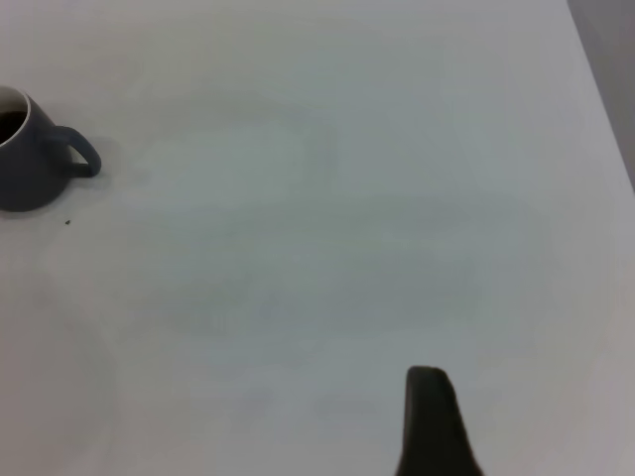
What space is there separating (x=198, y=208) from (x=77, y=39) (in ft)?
0.890

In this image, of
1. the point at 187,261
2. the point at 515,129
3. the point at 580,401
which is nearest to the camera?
the point at 580,401

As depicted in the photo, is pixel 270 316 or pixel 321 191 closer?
pixel 270 316

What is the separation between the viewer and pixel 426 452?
0.093 metres

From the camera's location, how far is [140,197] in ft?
1.854

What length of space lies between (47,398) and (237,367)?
14.9cm

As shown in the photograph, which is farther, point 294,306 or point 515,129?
point 515,129

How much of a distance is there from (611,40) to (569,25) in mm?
54

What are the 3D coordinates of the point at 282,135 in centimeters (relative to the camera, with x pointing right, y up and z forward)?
(-3.0, 10.7, 59.8)

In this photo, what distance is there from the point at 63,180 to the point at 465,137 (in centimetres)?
38.4

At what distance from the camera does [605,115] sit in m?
0.603

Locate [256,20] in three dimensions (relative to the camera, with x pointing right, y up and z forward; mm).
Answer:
(-62, 250, 680)

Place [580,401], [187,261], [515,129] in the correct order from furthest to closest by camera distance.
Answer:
[515,129]
[187,261]
[580,401]

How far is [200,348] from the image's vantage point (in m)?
0.491

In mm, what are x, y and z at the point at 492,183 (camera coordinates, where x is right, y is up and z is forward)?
(168, 55, 564)

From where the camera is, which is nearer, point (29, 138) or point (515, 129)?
point (29, 138)

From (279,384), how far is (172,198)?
0.205 meters

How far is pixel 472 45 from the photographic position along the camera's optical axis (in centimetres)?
65.3

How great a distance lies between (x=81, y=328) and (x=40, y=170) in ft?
0.470

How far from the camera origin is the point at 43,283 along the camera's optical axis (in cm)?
52.4

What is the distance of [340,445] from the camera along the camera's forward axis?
0.450m

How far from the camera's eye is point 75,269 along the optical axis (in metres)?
0.530

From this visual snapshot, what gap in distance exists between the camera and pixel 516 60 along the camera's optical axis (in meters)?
0.640
